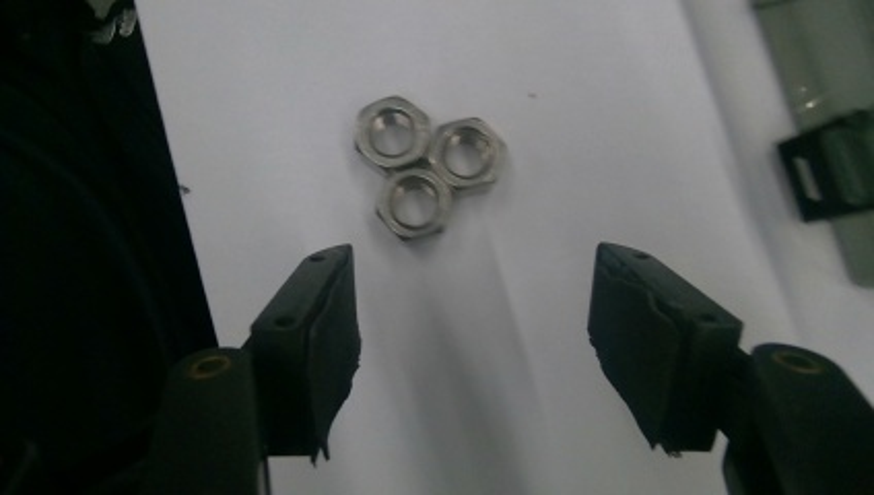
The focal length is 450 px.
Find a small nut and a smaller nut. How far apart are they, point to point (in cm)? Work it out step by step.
Small nut: pixel (392, 153), depth ≈ 14.1 cm
Smaller nut: pixel (464, 137), depth ≈ 13.9 cm
Offset across the image ≈ 2.3 cm
Depth offset = 14.1 − 13.9 = 0.2 cm
Distance = √(offset across the image² + depth offset²) = √(2.3² + 0.2²) = 2.3 cm
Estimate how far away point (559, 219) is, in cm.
14.0
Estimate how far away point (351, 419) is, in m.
0.135
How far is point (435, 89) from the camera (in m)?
0.144
